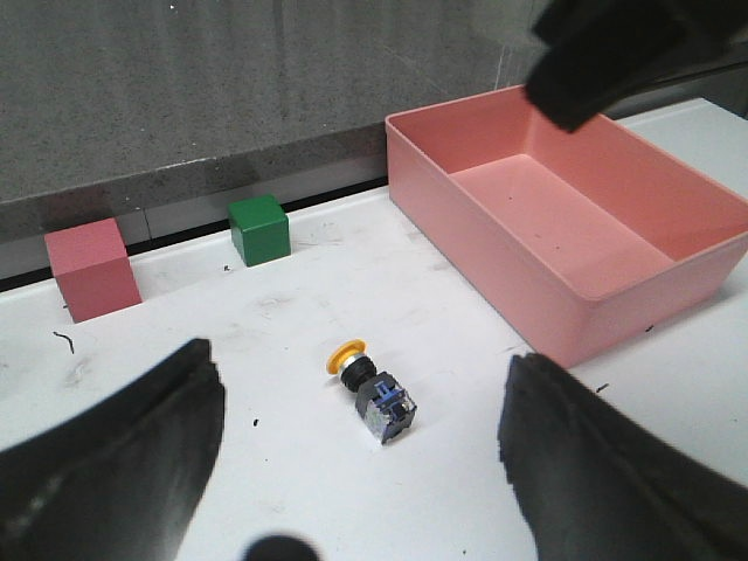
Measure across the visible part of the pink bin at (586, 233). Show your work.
Physical size ≈ 35.0 cm
Edge pixels: (385, 123), (691, 304)
Size in pixels = √((691 − 385)² + (304 − 123)²) = 356 px
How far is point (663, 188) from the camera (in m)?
0.61
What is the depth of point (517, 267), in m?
0.49
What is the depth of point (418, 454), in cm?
43.8
